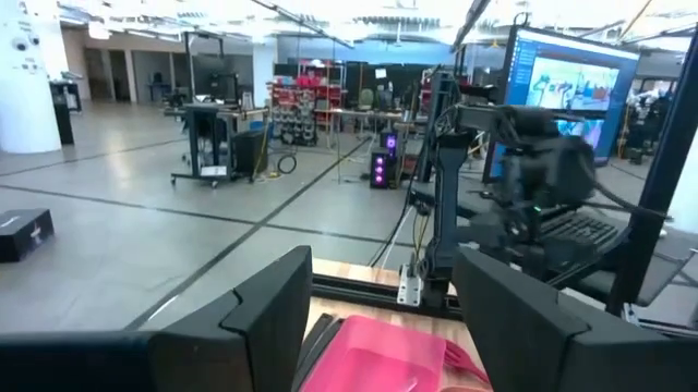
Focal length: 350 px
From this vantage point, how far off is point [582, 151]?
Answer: 0.42 m.
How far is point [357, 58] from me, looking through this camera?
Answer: 5.46 m.
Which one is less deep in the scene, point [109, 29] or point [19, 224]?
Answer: Point [19, 224].
